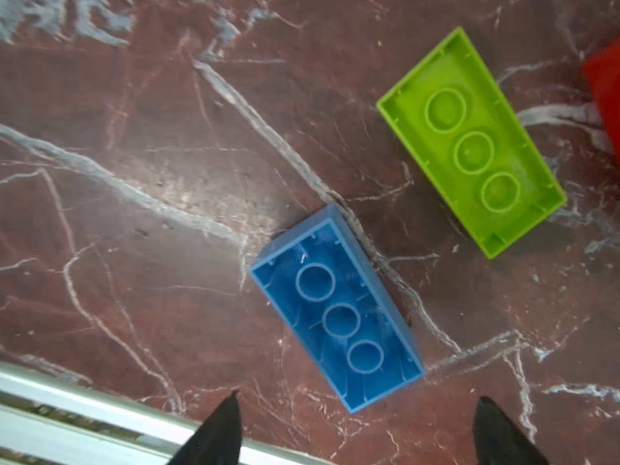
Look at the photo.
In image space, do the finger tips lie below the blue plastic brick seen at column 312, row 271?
Yes.
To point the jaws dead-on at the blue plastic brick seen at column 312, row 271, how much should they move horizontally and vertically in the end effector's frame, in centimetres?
To center the blue plastic brick seen at column 312, row 271 on the tool axis, the gripper moves 1.6 centimetres left and 2.4 centimetres up.
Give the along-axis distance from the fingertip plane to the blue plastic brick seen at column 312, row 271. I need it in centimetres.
The approach depth from the fingertips to the blue plastic brick seen at column 312, row 271 is about 3.2 centimetres.
